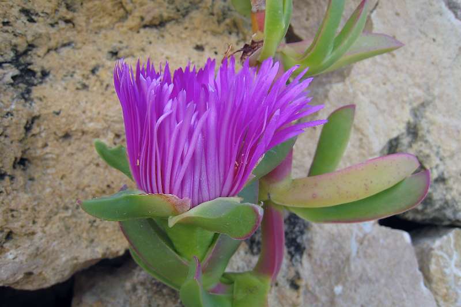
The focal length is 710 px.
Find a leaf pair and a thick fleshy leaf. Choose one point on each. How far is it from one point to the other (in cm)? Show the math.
Leaf pair: pixel (351, 182), depth ≈ 23.2 cm
Thick fleshy leaf: pixel (347, 183), depth ≈ 23.2 cm
Gap across the image ≈ 0.2 cm
Depth gap = 23.2 - 23.2 = 0.0 cm
Distance = √(gap across the image² + depth gap²) = √(0.2² + 0.0²) = 0.2 cm
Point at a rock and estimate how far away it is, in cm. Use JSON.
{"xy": [300, 275], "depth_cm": 27.7}
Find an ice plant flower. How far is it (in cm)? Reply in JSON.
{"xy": [207, 123], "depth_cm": 19.4}
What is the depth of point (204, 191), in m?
0.20
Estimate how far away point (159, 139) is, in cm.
19.7
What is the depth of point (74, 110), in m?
0.26
